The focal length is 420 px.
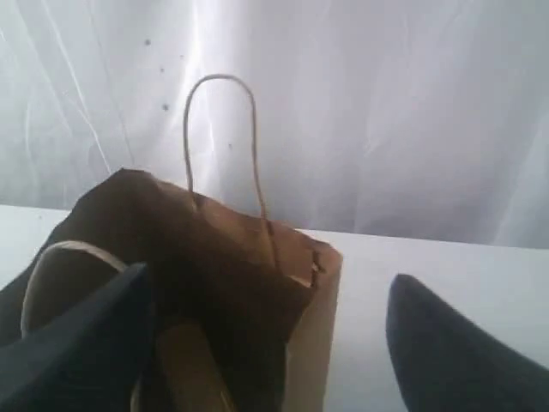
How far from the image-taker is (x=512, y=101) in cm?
57.3

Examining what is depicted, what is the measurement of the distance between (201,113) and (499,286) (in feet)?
1.62

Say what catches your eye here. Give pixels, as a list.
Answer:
- bag (314, 326)

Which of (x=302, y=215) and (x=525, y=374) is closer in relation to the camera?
(x=525, y=374)

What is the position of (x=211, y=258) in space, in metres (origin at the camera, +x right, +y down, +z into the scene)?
(-0.054, 0.062, 0.367)

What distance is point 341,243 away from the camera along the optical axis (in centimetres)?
64.9

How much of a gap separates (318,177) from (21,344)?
64.9cm

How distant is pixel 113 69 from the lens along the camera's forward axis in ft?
2.16

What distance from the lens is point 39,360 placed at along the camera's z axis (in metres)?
0.07

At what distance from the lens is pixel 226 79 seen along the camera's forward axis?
610mm

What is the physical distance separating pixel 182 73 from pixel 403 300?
0.58 meters

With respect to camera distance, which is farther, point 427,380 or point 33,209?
point 33,209

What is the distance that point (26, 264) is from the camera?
2.150 ft

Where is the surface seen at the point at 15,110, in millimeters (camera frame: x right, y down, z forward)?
(-460, -137, 758)

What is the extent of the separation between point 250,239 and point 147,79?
0.42m

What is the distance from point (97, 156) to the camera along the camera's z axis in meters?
0.79

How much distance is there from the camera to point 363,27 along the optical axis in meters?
0.53

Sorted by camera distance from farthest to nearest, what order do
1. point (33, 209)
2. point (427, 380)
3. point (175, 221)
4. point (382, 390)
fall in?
point (33, 209) > point (382, 390) > point (175, 221) > point (427, 380)
